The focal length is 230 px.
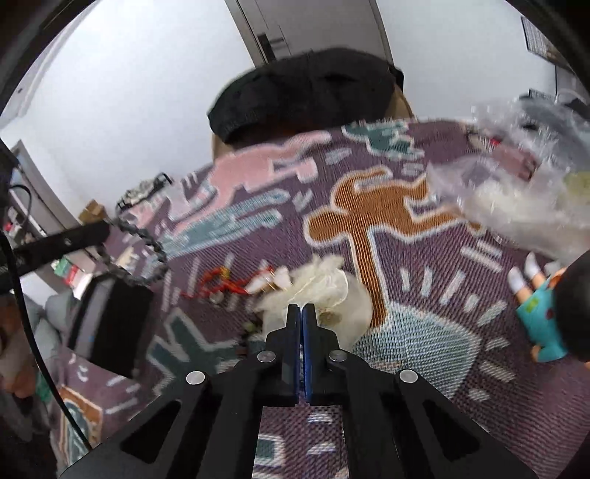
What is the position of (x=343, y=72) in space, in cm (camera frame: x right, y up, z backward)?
(9.8, 39.8, -37.6)

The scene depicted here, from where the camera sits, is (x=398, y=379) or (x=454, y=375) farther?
(x=454, y=375)

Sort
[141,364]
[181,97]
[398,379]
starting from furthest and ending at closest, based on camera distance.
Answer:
[181,97]
[141,364]
[398,379]

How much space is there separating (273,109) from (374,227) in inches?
16.45

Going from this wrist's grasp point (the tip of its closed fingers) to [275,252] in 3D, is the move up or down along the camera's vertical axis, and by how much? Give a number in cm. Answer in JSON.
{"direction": "up", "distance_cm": 3.7}

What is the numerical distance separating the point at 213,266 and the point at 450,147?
0.341 meters

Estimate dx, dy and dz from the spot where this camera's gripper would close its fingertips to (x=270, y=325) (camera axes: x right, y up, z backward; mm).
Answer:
(-22, -18, -35)

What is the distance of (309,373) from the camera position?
7.4 centimetres

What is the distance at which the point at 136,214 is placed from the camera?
1.354 ft

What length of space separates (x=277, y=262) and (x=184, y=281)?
116 mm

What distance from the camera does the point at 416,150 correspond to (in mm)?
254

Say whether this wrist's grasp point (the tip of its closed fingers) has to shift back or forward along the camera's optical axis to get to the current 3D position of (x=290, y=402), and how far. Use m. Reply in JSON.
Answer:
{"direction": "back", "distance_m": 0.064}

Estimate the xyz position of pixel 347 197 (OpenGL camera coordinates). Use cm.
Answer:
(5.2, 6.0, -23.4)

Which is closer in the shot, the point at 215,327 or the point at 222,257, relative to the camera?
the point at 215,327

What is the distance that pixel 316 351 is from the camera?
0.085 metres

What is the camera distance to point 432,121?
27.4cm

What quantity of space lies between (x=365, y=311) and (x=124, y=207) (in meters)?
2.142

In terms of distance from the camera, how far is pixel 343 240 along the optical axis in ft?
0.657

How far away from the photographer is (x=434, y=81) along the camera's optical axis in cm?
72.4

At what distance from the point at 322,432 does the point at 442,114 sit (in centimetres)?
128.1

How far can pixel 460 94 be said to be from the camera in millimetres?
594

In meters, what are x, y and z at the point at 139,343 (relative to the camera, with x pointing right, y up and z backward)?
(-0.180, -0.103, -0.197)

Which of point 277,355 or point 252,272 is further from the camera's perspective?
point 252,272

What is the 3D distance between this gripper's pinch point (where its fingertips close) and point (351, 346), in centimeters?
4.3

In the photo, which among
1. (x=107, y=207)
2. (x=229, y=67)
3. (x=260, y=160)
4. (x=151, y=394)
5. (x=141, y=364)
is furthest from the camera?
(x=107, y=207)

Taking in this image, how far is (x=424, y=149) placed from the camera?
9.81 inches

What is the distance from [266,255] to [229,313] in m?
0.065
